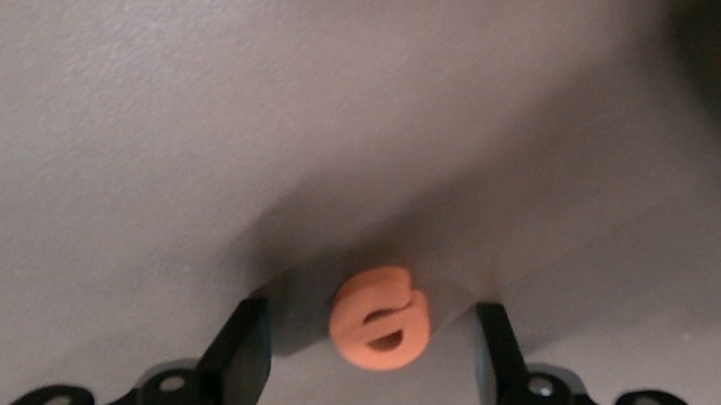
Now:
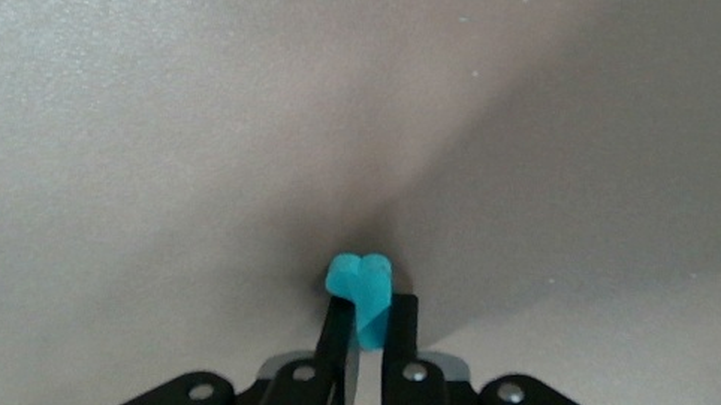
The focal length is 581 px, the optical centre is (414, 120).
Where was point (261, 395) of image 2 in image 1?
on the gripper
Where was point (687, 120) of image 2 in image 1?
out of view
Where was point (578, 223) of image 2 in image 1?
out of view
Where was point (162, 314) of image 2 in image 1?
out of view
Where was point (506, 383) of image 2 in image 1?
on the gripper
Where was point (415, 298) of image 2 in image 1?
on the gripper
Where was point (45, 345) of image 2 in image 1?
out of view
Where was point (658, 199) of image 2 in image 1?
out of view
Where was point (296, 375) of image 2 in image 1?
on the gripper
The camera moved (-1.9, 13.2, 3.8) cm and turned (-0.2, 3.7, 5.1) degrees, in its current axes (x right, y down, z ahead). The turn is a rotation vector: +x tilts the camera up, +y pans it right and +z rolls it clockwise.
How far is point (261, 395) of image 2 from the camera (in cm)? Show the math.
Match in image 1: it moves with the camera, so can't triangulate
Depth ≈ 11.8 cm
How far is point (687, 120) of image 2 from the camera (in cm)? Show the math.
Match in image 1: out of view, so can't triangulate
Depth ≈ 14.7 cm
